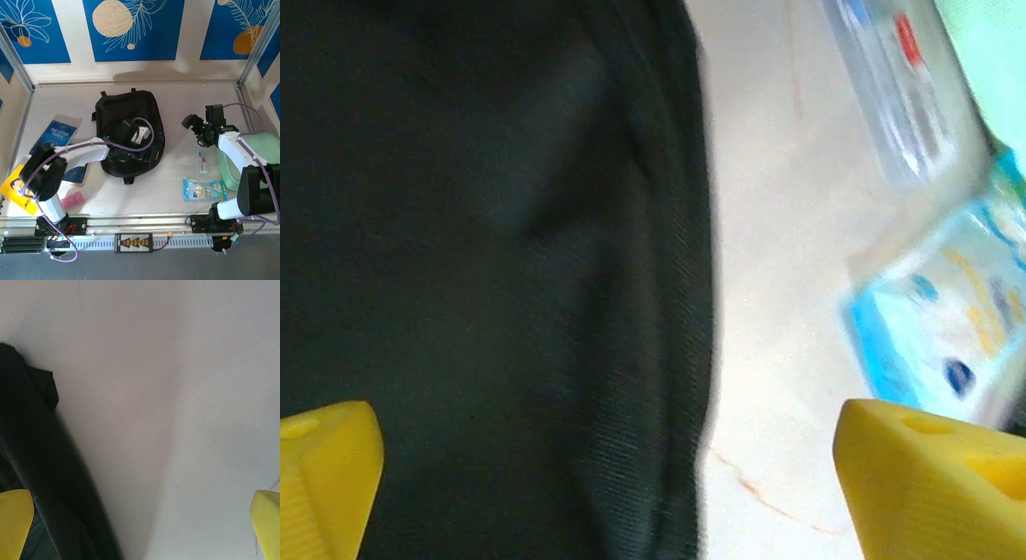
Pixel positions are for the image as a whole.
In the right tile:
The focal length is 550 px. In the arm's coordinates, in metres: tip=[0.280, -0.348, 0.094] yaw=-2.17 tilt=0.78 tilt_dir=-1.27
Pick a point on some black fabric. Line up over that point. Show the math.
Black fabric: at (404, 200)
Where the gripper would land: (472, 372)
Gap right in the picture ≈ -0.020 m
Gap up in the picture ≈ 0.049 m
Picture right, in the arm's axes = (cos(yaw), sin(yaw)) = (cos(-2.17), sin(-2.17)) = (-0.564, -0.826)
Picture up, in the arm's axes = (-sin(yaw), cos(yaw)) = (0.826, -0.564)
Move = gap right * picture right + gap up * picture up = -0.020 * (-0.564, -0.826) + 0.049 * (0.826, -0.564) = (0.052, -0.011) m
New position = tip + move = (0.280, -0.348) + (0.052, -0.011) = (0.332, -0.359) m
Distance to move = sqrt(0.052^2 + (-0.011)^2) = 0.053 m
Already lined up (within 0.02 m)? 0.053 >= 0.02, so no
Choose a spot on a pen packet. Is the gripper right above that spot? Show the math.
Pen packet: at (880, 49)
Where the gripper would land: (472, 372)
Gap right in the picture ≈ 0.191 m
Gap up in the picture ≈ 0.135 m
Picture right, in the arm's axes = (cos(yaw), sin(yaw)) = (cos(-2.17), sin(-2.17)) = (-0.564, -0.826)
Picture up, in the arm's axes = (-sin(yaw), cos(yaw)) = (0.826, -0.564)
Move = gap right * picture right + gap up * picture up = 0.191 * (-0.564, -0.826) + 0.135 * (0.826, -0.564) = (0.004, -0.234) m
New position = tip + move = (0.280, -0.348) + (0.004, -0.234) = (0.284, -0.582) m
Distance to move = sqrt(0.004^2 + (-0.234)^2) = 0.234 m
Lined up (within 0.02 m)? 0.234 >= 0.02, so no
